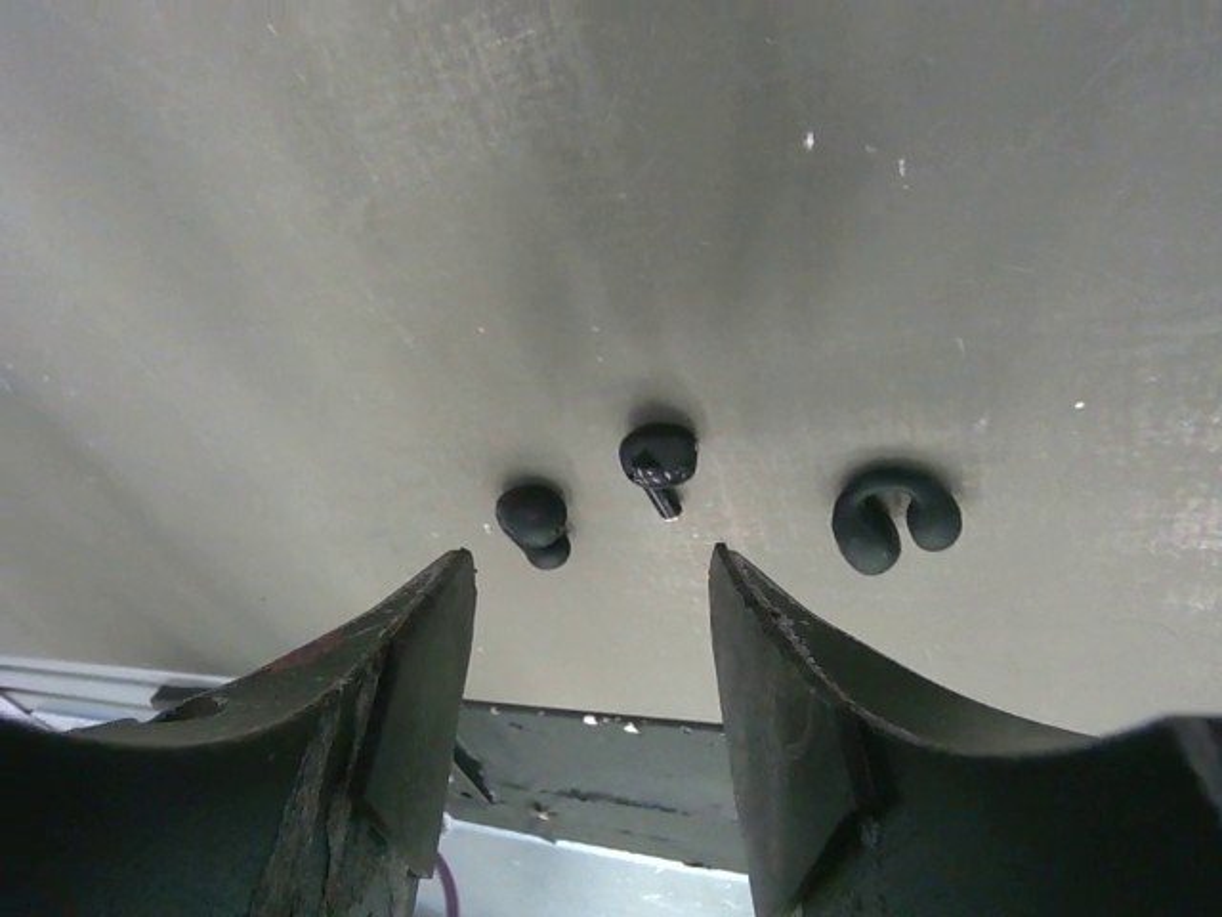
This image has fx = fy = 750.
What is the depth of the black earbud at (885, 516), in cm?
16.0
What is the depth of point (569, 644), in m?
0.256
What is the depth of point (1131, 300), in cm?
12.6
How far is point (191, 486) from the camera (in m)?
0.257
